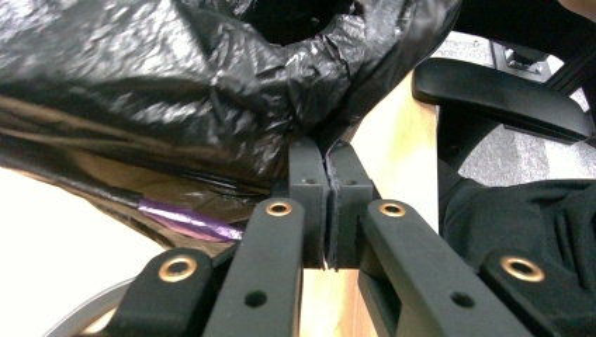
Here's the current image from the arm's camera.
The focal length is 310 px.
distant one of pixel (79, 273), pixel (477, 173): pixel (477, 173)
depth to pixel (309, 198): 0.087 meters
measured distance pixel (534, 138) to pixel (79, 273): 1.715 meters
pixel (534, 138) distance to camera: 1.387 meters
depth at pixel (461, 301): 0.053 meters
pixel (464, 45) camera depth: 1.561 meters
pixel (464, 45) ↔ pixel (461, 301) distance: 1.844 meters
pixel (106, 274) distance to camera: 0.292 meters
